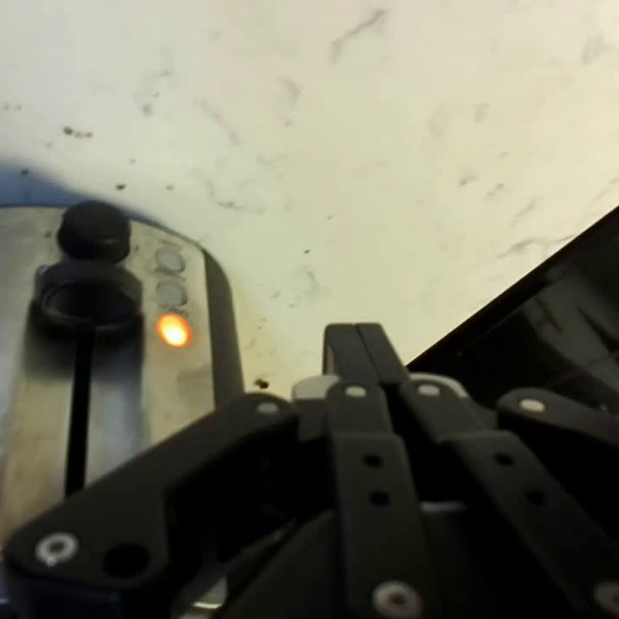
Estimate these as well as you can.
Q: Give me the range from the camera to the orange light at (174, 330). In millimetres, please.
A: 255 millimetres.
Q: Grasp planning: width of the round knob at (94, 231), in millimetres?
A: 28 millimetres.
